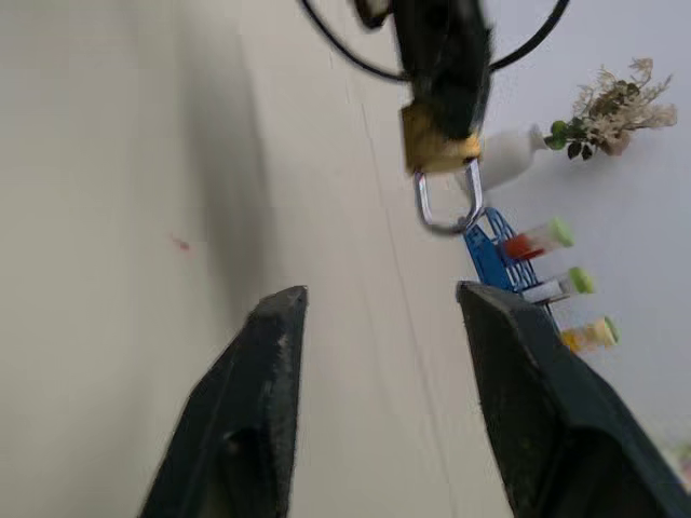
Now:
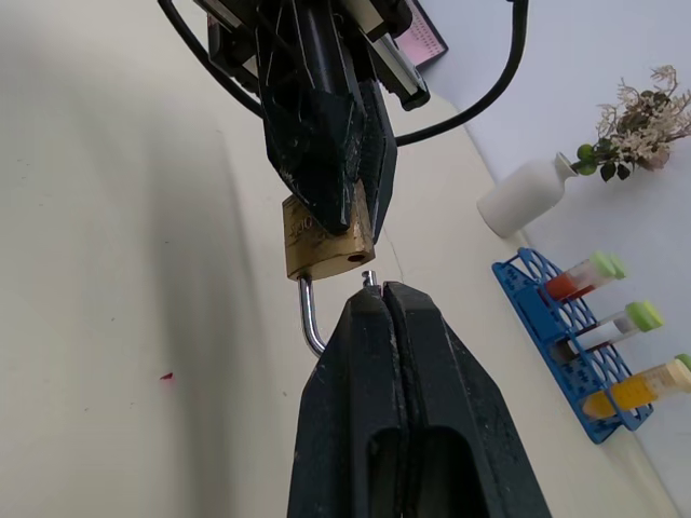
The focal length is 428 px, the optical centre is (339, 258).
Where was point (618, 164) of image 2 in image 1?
[584, 144]
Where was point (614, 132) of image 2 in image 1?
[587, 114]
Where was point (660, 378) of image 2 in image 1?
[586, 334]
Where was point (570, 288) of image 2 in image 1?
[524, 249]
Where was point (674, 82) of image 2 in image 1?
[648, 76]
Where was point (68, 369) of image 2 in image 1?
[100, 222]
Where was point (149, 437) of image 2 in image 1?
[171, 298]
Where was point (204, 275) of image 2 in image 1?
[219, 166]
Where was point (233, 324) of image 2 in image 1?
[243, 216]
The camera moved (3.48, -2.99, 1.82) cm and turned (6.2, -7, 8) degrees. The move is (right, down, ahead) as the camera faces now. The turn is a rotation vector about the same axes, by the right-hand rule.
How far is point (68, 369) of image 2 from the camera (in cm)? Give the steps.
Same point in image 1: (100, 222)
Lens distortion: small
Without the rotation = (100, 222) rotated by (-6.2, 7, -8) degrees = (165, 297)
Shift in x = 165 - 68 = 97 px
Pixels from centre = 165 - 339 = -174 px
Depth = (focal length × move right - pixels from centre × move ahead) / shift = (428 × 3.48 - (-174) × 1.82) / 97 = (1489.44 - (-316.68)) / 97 = 1806.12 / 97 = 18.6 cm
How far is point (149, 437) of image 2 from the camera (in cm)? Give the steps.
Same point in image 1: (171, 298)
Lens distortion: small
Without the rotation = (171, 298) rotated by (-6.2, 7, -8) degrees = (236, 362)
Shift in x = 236 - 149 = 87 px
Pixels from centre = 236 - 339 = -103 px
Depth = (focal length × move right - pixels from centre × move ahead) / shift = (428 × 3.48 - (-103) × 1.82) / 87 = (1489.44 - (-187.46)) / 87 = 1676.9 / 87 = 19.3 cm
